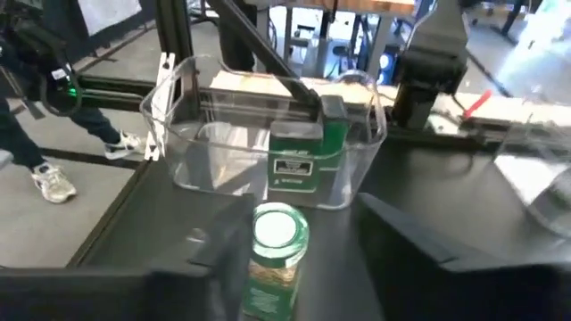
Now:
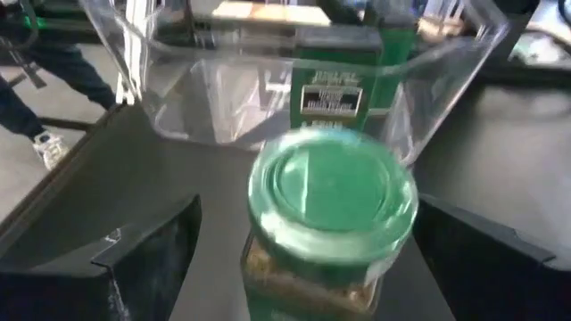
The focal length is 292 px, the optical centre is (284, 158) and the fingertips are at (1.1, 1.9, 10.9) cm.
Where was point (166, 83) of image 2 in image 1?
[181, 146]
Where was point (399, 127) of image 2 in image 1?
[338, 183]
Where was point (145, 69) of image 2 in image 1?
[167, 141]
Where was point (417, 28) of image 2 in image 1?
[349, 118]
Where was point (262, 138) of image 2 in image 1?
[249, 181]
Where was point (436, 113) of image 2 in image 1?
[360, 177]
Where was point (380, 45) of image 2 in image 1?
[321, 138]
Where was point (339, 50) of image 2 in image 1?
[297, 139]
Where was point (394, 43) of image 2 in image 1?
[334, 127]
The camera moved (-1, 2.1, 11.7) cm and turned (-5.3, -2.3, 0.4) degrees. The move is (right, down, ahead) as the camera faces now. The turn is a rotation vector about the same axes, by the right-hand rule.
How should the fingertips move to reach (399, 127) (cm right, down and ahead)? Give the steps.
In image 1: (338, 183)
Lens distortion: small
Corrected for the turn = (338, 183) rotated by (5.3, 2.3, -0.4) degrees = (350, 156)
Parallax in x = 350 - 399 = -49 px
Pixels from centre = 350 - 284 = 66 px
Depth = (focal length * move right - pixels from centre * move ahead) / parallax = (292 * (-1) - 66 * 11.7) / (-49) = (-292 - 772.2) / (-49) = -1064.2 / (-49) = 21.7 cm
Right of the camera = (x - centre x) * depth / focal length = (399 - 284) * 21.7 / 292 = 8.5 cm
Down from the camera = (y - centre y) * depth / focal length = (127 - 158) * 21.7 / 292 = -2.3 cm
Offset = (right, down, depth) - fingertips = (8.5, -2.3, 21.7) - (1.1, 1.9, 10.9) = (7.4, -4.2, 10.8) cm
Would closing now pinch that exact spot? no
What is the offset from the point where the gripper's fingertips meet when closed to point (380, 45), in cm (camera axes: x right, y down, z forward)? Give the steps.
In image 1: (321, 138)
Lens distortion: small
Corrected for the turn = (321, 138) rotated by (5.3, 2.3, -0.4) degrees = (333, 110)
Parallax in y = 110 - 45 = 65 px
Pixels from centre = 110 - 158 = -48 px
Depth = (focal length * move down - pixels from centre * move ahead) / parallax = (292 * 2.1 - (-48) * 11.7) / 65 = (613.2 - (-561.6)) / 65 = 1174.8 / 65 = 18.1 cm
Right of the camera = (x - centre x) * depth / focal length = (380 - 284) * 18.1 / 292 = 6.0 cm
Down from the camera = (y - centre y) * depth / focal length = (45 - 158) * 18.1 / 292 = -7.0 cm
Offset = (right, down, depth) - fingertips = (6.0, -7.0, 18.1) - (1.1, 1.9, 10.9) = (4.9, -8.9, 7.2) cm
Would closing now pinch that exact spot? no
